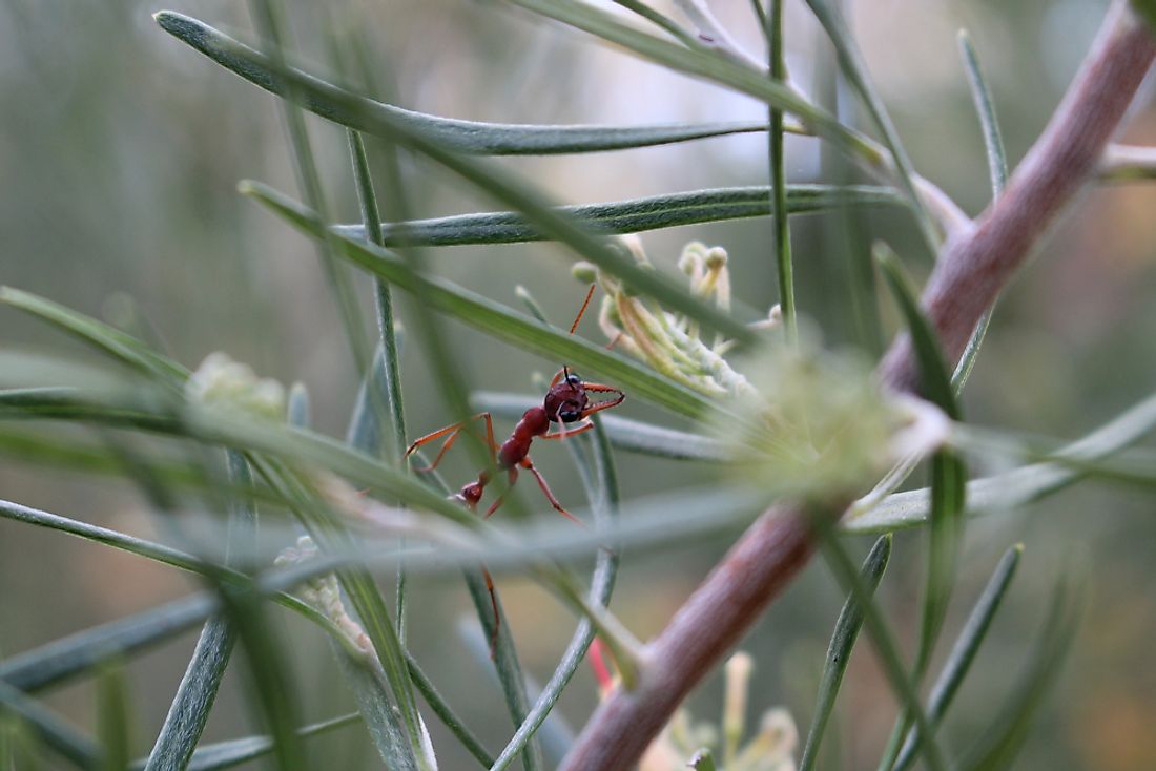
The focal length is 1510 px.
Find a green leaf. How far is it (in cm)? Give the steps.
Pixel: (417, 122)
Edge pixels: (163, 29), (760, 130)
Size in the image = sqrt((760 - 163)^2 + (130 - 29)^2) = 605 px
Real size ≈ 3.2 cm
Depth = focal length * real size / size in the image = 1510 * 3.2 / 605 = 8.0 cm
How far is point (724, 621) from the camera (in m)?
0.078
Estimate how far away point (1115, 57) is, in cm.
8.0
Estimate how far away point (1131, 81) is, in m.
0.079
